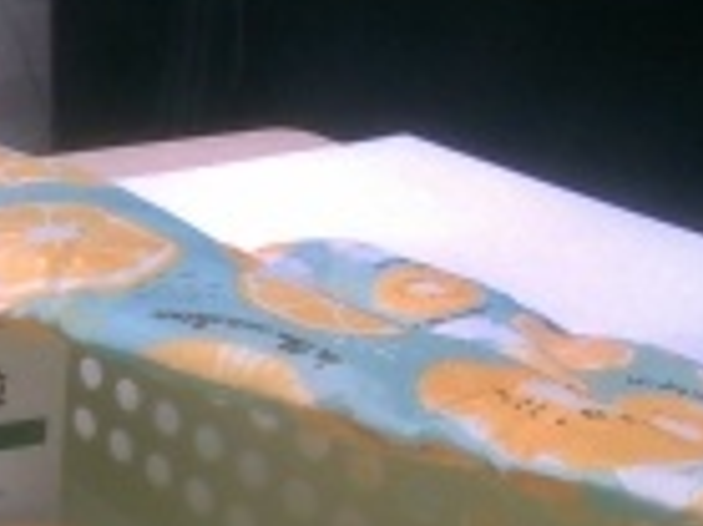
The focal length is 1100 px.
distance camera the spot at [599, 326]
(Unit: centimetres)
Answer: ~50.8cm
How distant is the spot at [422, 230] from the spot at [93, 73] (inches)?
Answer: ~46.4in
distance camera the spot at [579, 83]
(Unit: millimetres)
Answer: ~1154mm
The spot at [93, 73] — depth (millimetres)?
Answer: ~1662mm
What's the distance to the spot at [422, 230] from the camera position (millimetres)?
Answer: ~598mm
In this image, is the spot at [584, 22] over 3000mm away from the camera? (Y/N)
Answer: N
